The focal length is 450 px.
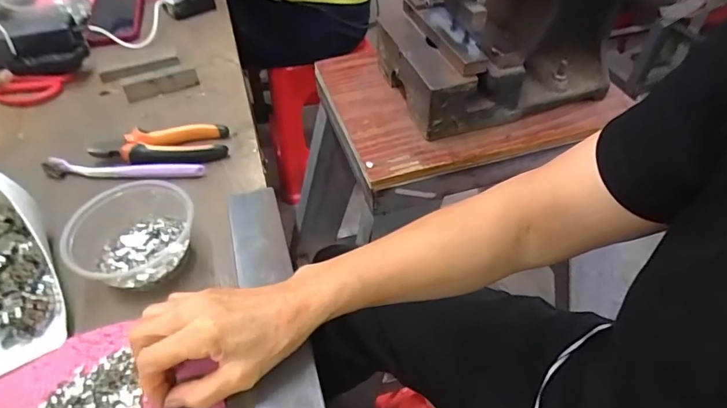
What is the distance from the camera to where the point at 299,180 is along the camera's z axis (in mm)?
1424

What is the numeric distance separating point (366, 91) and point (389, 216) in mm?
199

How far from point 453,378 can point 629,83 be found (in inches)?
52.18

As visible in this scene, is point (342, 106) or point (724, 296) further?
point (342, 106)

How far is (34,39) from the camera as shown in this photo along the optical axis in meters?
0.639

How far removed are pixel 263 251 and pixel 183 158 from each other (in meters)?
0.162

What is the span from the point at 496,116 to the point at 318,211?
0.470 metres

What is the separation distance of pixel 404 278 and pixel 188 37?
585mm

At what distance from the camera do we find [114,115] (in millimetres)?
583

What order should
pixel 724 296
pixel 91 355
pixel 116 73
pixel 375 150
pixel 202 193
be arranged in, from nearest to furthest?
pixel 724 296 → pixel 91 355 → pixel 202 193 → pixel 375 150 → pixel 116 73

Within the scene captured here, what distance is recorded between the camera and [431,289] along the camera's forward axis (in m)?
0.376

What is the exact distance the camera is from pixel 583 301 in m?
0.855

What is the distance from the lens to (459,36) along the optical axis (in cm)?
60.1

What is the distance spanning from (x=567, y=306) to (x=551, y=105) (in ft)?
1.456

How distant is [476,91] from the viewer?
55.0 cm

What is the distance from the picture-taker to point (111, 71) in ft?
2.099

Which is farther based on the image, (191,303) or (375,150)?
(375,150)

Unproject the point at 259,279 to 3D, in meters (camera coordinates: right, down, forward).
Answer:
(-0.094, 0.069, 0.406)

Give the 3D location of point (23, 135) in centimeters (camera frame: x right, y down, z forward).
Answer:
(-42.9, -8.7, 56.4)

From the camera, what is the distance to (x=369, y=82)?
27.07 inches

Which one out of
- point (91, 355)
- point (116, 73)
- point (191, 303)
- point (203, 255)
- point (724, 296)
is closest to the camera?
point (724, 296)

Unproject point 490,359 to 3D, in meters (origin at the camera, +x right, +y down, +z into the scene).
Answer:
(0.157, 0.192, 0.549)
